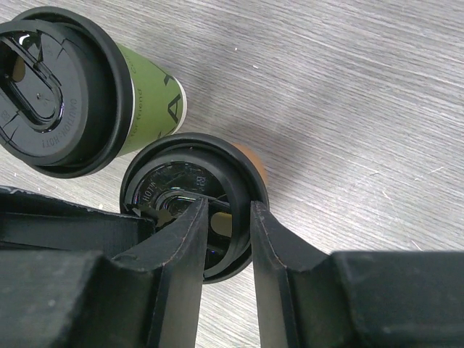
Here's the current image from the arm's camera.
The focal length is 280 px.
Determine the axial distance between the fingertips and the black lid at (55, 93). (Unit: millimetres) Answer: 36
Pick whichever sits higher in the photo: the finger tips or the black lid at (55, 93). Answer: the black lid at (55, 93)
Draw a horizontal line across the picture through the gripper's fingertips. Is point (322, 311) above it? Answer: no
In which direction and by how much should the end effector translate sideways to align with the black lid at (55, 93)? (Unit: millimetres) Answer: 85 to the left
